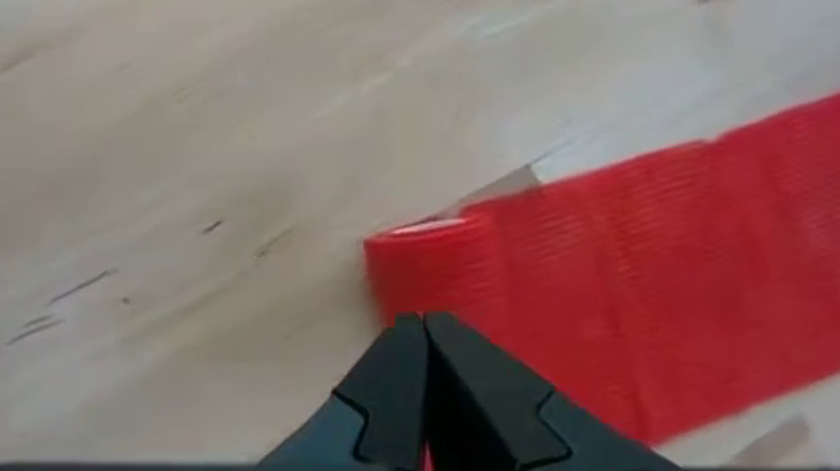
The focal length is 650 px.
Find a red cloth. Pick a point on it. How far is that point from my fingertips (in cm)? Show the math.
Where the fingertips would meet: at (427, 342), depth ≈ 11.0 cm
Red cloth: at (707, 272), depth ≈ 23.6 cm
Ahead = object depth − fingertip depth = 23.6 − 11.0 = 12.6 cm
Right of the fingertips ≈ 11.4 cm
Down from the fingertips ≈ -0.3 cm
Total distance = √(ahead² + right² + down²) = √(12.6² + 11.4² + (-0.3)²) = 17.0 cm
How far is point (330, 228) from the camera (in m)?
0.21
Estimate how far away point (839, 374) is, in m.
0.24
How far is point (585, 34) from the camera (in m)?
0.23
